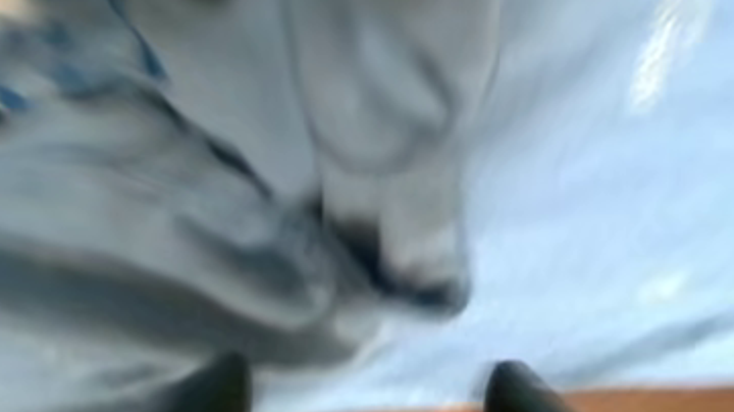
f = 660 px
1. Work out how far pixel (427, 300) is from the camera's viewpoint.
0.201 metres
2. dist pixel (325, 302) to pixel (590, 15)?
0.109 metres
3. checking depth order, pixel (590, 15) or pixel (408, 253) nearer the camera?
Pixel (590, 15)
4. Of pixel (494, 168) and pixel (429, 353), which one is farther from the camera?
Pixel (429, 353)
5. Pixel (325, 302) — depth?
0.199 metres
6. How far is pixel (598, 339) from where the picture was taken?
0.217 metres
